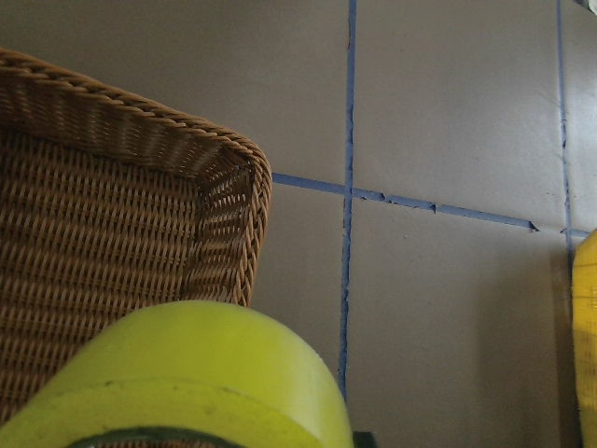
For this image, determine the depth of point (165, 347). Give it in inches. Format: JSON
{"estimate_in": 4.3}
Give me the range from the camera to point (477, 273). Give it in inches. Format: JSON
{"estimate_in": 21.5}
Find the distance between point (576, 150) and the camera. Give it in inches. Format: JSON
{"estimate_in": 26.8}
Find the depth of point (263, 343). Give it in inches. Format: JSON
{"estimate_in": 4.9}
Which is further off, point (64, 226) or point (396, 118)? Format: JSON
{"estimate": "point (396, 118)"}
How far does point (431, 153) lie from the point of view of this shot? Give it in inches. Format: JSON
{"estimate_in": 20.9}
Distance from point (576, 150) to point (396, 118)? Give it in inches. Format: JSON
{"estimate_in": 14.3}
